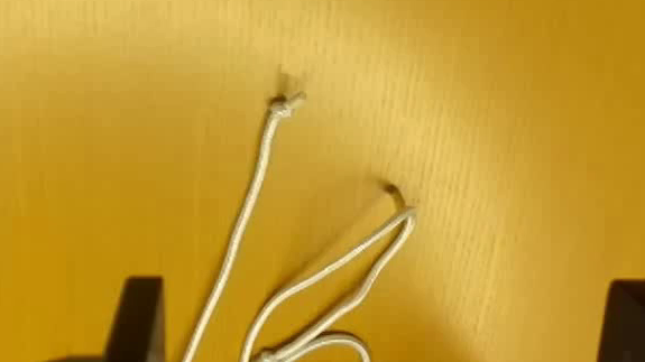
Prompt: Find the real distance, not the image one, between the spot at pixel 339,271 and the spot at pixel 351,353. In m, please.
Response: 0.070 m

Prompt: Tell me the distance between the spot at pixel 296,44 and the spot at pixel 365,186. In m, please.
Response: 0.104 m

Prompt: Is the spot at pixel 439,195 further back in the scene than the spot at pixel 619,342?
Response: Yes

Prompt: What's the camera's distance to the spot at pixel 365,186? In m, please.
Response: 0.516 m

Prompt: please estimate depth for the spot at pixel 339,271
In m, please.
Response: 0.539 m

Prompt: How far would I have to move to get from the spot at pixel 619,342 to the spot at pixel 415,237 in a straight line? In m, please.
Response: 0.380 m

Prompt: Relative to the camera, is the spot at pixel 351,353 nearer than the spot at pixel 296,44?
Response: No

